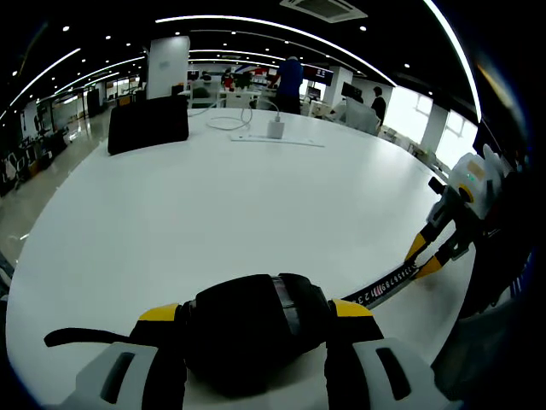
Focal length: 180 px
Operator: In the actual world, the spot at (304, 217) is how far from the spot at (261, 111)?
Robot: about 877 mm
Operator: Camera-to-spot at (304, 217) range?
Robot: about 245 mm
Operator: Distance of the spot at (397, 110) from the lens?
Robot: about 3716 mm
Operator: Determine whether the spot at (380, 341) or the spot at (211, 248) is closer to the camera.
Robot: the spot at (380, 341)
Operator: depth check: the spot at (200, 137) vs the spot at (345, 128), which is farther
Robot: the spot at (345, 128)
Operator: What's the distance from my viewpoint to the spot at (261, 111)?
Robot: about 895 mm
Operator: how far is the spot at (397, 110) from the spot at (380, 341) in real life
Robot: about 6438 mm
